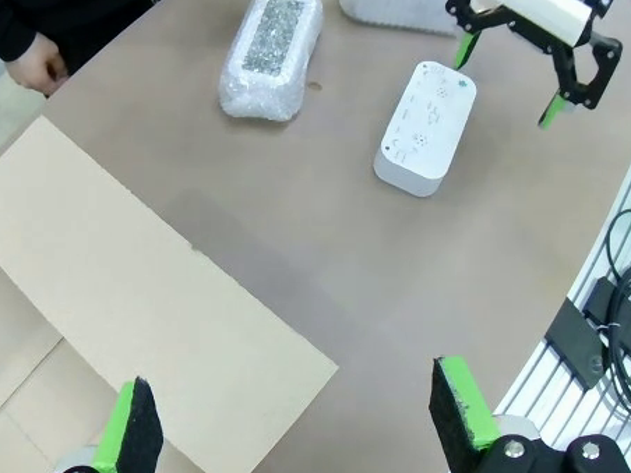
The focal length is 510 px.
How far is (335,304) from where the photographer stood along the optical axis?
476 mm

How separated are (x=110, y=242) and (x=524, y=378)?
20.61 inches

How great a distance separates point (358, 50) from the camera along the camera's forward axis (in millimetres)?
567

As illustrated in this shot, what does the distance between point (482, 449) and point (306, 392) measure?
260 mm

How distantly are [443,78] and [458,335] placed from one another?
0.263 meters

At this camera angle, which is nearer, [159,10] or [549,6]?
[549,6]

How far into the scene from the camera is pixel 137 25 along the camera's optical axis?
1.860 ft

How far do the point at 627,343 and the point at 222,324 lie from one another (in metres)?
0.578

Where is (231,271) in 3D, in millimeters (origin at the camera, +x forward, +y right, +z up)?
(479, -81, -34)

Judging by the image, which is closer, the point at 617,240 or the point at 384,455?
the point at 384,455

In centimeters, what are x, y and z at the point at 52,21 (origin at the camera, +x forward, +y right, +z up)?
(59.5, -36.2, 30.5)

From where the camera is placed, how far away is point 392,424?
0.445 meters

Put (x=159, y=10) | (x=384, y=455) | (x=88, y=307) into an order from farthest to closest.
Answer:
1. (x=159, y=10)
2. (x=384, y=455)
3. (x=88, y=307)

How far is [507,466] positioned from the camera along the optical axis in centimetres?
8.8

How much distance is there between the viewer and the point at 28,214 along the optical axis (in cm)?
37.4

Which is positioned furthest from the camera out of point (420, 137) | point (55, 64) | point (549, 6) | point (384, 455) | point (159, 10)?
point (55, 64)

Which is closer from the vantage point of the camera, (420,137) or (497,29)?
(420,137)

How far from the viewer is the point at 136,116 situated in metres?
0.527

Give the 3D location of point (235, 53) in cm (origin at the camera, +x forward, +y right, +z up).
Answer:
(49.7, -8.1, 19.0)

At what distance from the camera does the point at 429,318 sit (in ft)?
1.565

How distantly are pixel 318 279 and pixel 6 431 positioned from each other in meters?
0.353

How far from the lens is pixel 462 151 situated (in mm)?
534

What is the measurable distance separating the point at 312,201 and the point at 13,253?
0.942 ft
